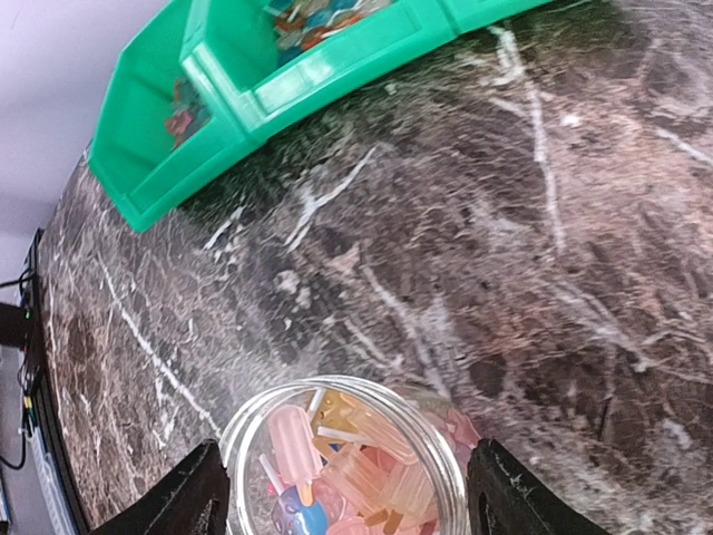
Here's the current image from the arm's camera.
left or right for the green bin near 216,41
Answer:
Left for the green bin near 216,41.
Exercise: find the lateral displacement from the fingertips to the jar. Answer in centimeters.
Answer:
About 4cm to the left, I think.
Does the TCP fall short of the jar after 7cm along its heading? (yes/no)
Answer:
no
What vertical correction in the tool frame aligns the tool tip with the green bin near 216,41 (centimeters)?
Answer:
12cm up.
How far ahead along the tool axis is the green bin near 216,41 from the TCP (centimeters)?
Answer:
Close to 15cm.
